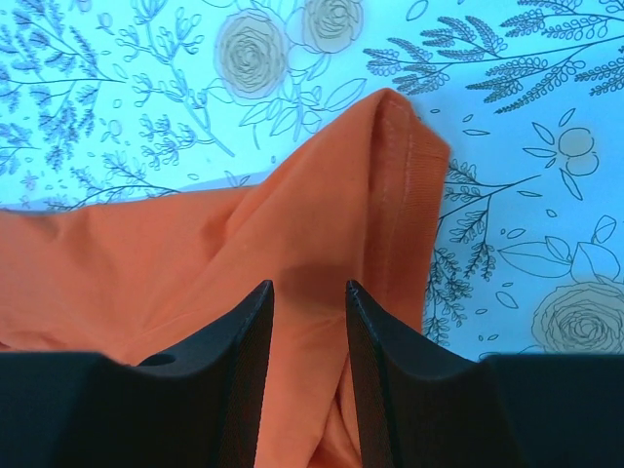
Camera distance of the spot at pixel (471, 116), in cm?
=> 14.4 centimetres
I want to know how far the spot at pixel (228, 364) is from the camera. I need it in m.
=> 0.073 metres
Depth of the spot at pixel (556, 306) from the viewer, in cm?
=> 15.0 centimetres
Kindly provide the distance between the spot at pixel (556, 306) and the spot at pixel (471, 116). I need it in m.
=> 0.082 metres
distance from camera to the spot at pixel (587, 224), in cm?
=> 13.9 centimetres
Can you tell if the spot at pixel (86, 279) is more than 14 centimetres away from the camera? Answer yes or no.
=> yes
